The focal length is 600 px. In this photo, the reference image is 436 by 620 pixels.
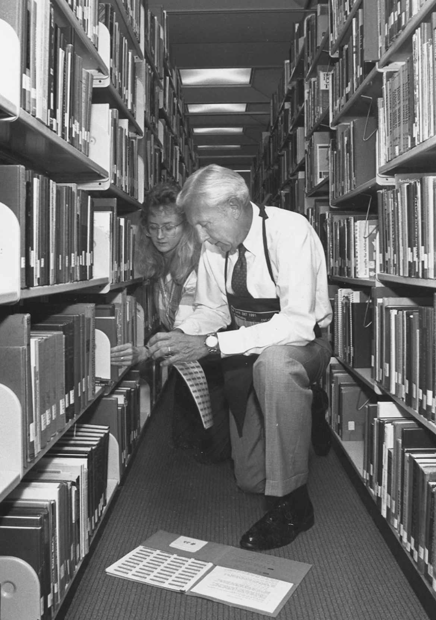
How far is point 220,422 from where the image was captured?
2455 mm

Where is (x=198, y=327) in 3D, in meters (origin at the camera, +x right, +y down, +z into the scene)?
(-0.07, 0.07, 2.24)

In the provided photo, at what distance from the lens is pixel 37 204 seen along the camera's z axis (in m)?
1.26

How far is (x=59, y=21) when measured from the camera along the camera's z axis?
1595mm

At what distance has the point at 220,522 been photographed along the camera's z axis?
188 centimetres

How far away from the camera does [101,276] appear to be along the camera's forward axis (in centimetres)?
199

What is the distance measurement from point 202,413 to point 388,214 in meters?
0.96

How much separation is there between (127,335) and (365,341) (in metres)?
0.93

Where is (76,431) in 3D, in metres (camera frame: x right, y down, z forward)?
(-0.43, 0.37, 1.85)

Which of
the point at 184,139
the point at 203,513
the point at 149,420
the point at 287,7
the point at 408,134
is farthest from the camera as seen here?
the point at 184,139

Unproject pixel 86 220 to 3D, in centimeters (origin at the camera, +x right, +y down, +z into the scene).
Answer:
(-38, -26, 174)

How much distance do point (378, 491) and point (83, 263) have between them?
111 cm

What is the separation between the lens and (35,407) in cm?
122

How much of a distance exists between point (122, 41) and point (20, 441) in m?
1.86

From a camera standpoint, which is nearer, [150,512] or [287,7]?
[150,512]

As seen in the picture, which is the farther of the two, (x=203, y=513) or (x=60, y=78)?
(x=203, y=513)

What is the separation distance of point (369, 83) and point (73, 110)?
1049 millimetres

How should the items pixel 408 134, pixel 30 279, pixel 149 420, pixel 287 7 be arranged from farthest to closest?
pixel 287 7
pixel 149 420
pixel 408 134
pixel 30 279

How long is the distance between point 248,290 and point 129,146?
0.91 metres

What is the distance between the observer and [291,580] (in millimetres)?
1519

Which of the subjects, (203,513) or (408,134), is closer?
(408,134)

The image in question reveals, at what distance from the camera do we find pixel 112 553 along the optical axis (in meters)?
1.67

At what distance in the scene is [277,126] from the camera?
18.6 ft
